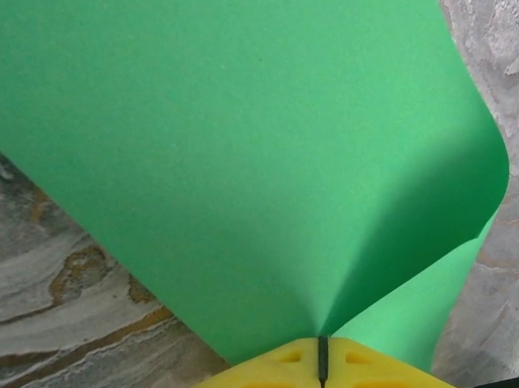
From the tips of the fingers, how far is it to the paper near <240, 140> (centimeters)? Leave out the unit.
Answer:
5
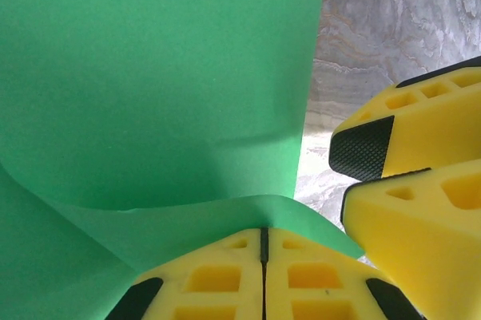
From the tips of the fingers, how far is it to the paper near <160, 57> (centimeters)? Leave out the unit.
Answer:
6
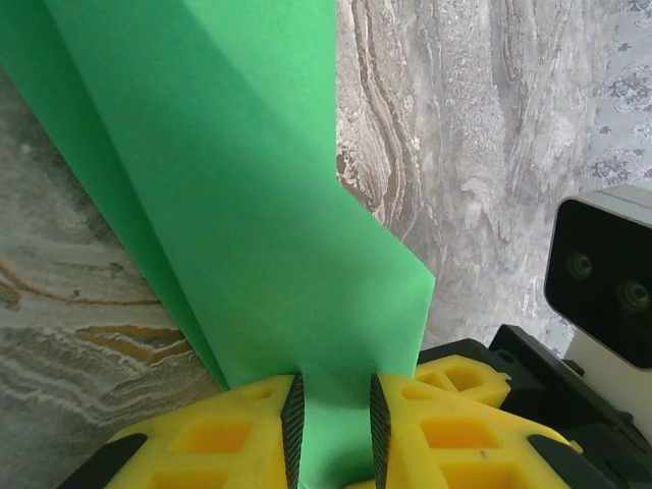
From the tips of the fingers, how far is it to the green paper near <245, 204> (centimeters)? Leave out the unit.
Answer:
5
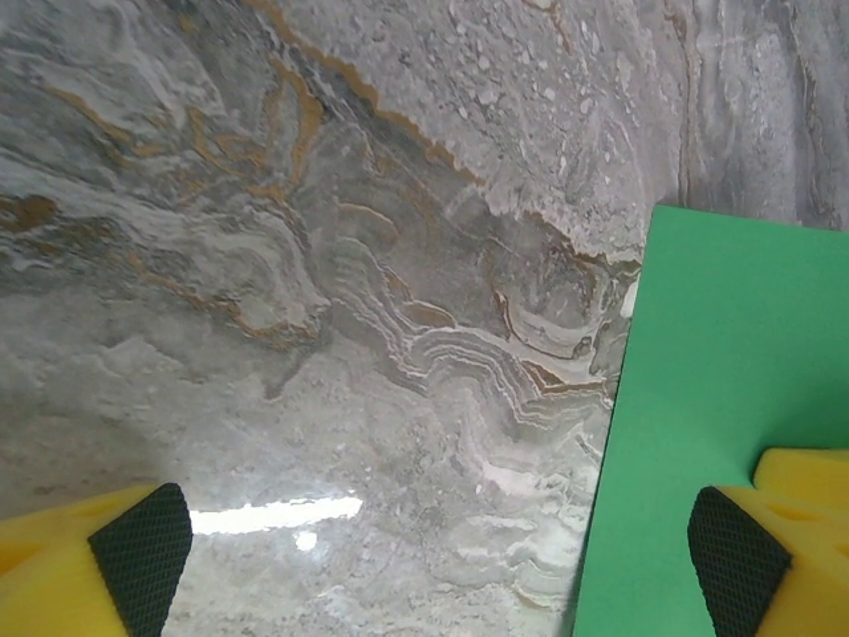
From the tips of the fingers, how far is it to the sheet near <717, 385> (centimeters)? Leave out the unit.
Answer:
14
